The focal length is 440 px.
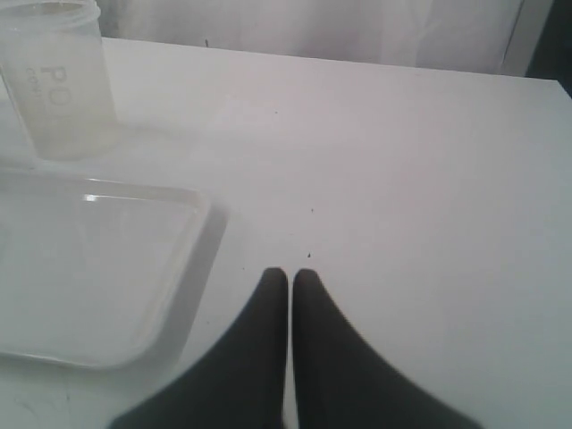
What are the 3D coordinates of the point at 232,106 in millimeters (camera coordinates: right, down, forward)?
(-69, -115, 578)

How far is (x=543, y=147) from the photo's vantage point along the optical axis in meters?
0.507

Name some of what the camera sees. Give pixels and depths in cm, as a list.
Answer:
- tray [192, 215]: 38.7 cm
- frosted cup [63, 80]: 41.0 cm

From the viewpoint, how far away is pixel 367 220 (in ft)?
1.285

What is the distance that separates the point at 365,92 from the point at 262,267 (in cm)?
37.5

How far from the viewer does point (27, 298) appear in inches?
12.21

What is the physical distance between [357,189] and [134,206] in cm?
21.0

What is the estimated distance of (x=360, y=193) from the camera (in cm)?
42.4

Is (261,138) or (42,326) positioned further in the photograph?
(261,138)

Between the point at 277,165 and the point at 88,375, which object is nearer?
the point at 88,375

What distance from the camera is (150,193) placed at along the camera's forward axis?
15.95 inches

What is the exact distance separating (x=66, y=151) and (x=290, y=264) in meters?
0.272

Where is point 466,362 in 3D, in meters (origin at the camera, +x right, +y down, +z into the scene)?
(0.113, 0.105, 0.278)

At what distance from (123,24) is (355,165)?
56.3 centimetres

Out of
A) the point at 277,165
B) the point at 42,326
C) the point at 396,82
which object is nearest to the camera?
the point at 42,326

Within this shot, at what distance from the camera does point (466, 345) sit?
0.289 m

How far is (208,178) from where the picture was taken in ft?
1.440

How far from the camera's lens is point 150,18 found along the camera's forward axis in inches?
30.64
